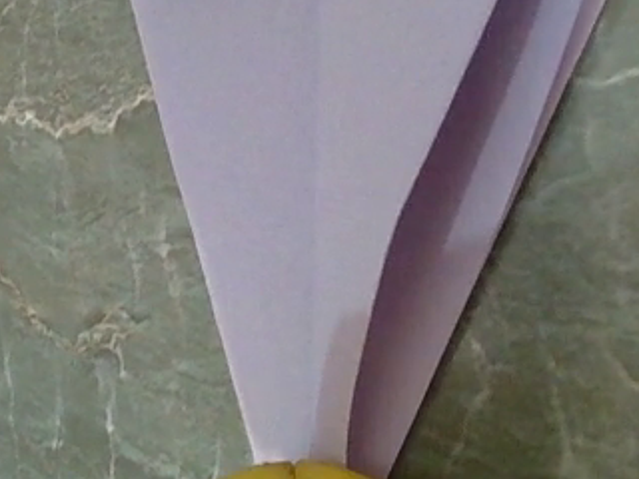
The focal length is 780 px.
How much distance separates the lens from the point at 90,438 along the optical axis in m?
0.123

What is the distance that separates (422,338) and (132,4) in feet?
0.204

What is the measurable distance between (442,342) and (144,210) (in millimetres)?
49

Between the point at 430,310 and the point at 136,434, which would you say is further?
the point at 136,434

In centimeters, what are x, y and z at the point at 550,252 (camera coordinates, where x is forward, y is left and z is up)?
(7.8, -2.3, -0.1)

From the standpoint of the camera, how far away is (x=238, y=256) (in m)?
0.099

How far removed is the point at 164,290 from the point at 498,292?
0.163ft

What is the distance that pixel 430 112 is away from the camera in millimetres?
81

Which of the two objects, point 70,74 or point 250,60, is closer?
point 250,60

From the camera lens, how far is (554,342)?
0.079m

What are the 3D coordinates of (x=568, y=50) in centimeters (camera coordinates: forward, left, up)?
(7.3, -2.3, 1.8)

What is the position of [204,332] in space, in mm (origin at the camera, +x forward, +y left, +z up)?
(106, 16, -13)

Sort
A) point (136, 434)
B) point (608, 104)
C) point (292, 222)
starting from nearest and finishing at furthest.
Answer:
point (608, 104)
point (292, 222)
point (136, 434)

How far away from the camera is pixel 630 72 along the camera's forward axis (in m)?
0.072

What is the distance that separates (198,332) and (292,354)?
1.8 cm

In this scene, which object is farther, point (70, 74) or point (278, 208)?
point (70, 74)

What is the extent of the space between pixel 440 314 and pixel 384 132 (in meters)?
0.020

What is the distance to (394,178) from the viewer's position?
0.084 metres

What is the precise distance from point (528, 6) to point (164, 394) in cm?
7.2

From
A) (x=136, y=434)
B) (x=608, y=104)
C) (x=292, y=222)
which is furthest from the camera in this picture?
(x=136, y=434)

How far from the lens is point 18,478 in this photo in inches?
5.38

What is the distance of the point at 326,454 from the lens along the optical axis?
94 millimetres

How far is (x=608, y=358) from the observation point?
0.249 ft
